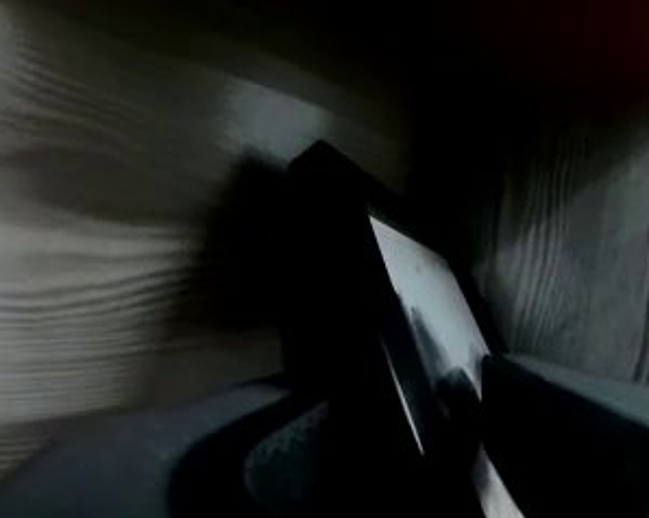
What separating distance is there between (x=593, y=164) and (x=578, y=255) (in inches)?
1.75

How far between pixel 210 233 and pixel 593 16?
0.462 feet

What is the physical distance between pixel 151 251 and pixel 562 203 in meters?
0.165

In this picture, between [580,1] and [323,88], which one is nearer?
[580,1]

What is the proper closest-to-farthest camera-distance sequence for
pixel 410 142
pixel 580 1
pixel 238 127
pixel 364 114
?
pixel 580 1
pixel 238 127
pixel 364 114
pixel 410 142

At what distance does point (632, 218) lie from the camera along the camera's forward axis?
9.9 centimetres

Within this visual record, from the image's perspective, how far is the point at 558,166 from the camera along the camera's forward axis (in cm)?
12.5

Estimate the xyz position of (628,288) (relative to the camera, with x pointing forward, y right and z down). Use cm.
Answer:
(10.3, 12.7, 1.9)

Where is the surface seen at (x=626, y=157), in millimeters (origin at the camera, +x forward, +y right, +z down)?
(98, 129, -41)

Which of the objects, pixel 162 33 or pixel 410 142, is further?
pixel 410 142

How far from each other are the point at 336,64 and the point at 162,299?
0.107 meters

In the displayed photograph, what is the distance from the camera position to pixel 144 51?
86 mm

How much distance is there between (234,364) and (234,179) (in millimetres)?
66

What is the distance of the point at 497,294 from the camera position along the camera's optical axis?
155 mm

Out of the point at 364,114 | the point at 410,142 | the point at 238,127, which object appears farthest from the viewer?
the point at 410,142

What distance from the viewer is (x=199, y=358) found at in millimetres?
118

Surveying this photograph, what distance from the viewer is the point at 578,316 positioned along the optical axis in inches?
4.80

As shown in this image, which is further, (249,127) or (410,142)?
(410,142)

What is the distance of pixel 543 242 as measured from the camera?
0.134 m

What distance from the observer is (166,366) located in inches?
4.37

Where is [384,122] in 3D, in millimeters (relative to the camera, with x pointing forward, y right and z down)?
(145, 26, -64)

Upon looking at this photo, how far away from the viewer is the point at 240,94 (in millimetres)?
105

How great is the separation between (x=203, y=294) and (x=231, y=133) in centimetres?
5.3
